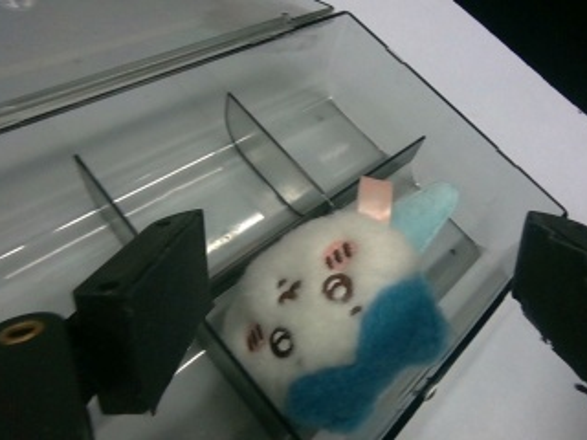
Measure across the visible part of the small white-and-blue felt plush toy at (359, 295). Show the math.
Real span ≈ 7.9 cm
Edges: (259, 384), (447, 219)
Apparent span = √((447 − 259)² + (384 − 219)²) = 250 px
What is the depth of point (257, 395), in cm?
10.5
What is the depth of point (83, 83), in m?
0.117
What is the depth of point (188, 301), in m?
0.086
